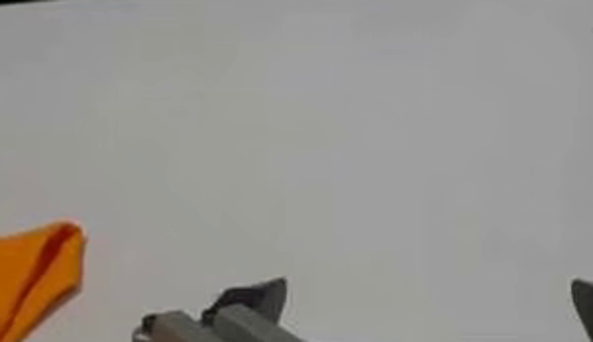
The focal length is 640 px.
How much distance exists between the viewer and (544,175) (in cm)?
34.3

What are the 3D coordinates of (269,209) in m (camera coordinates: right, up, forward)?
(-0.014, -0.022, 0.388)

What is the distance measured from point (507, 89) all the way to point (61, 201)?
0.302 meters

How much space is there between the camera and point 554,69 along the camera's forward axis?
16.15 inches

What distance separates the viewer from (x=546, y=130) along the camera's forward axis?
36.9 cm

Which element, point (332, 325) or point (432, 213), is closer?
point (332, 325)

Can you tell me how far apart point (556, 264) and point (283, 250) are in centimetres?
14.5

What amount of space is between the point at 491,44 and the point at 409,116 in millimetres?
96

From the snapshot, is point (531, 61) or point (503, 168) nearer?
point (503, 168)

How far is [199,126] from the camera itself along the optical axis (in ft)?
1.550

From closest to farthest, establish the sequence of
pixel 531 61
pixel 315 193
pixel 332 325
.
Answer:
pixel 332 325, pixel 315 193, pixel 531 61

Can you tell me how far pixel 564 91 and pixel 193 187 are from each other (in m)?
0.245

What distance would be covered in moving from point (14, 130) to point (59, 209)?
127mm

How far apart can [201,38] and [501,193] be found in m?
0.325

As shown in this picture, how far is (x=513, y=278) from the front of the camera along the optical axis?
0.302 metres

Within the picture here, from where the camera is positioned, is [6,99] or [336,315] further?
[6,99]

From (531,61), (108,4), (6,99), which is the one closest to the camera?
(531,61)

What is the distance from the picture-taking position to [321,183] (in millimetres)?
392

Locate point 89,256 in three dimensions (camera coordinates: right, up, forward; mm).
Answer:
(-118, -49, 402)

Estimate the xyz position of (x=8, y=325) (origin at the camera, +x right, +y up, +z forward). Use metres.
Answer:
(-0.150, -0.081, 0.373)

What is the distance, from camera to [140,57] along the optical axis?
1.882ft

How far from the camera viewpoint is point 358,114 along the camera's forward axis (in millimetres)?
432

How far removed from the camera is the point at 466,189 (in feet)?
1.158
